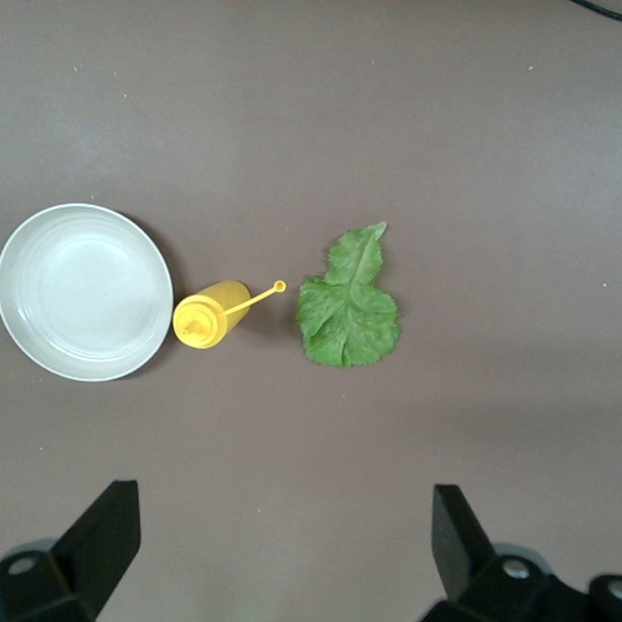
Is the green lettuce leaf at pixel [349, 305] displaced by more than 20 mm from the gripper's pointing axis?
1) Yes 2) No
1) Yes
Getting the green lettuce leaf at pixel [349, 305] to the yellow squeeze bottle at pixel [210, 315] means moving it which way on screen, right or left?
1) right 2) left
2) left
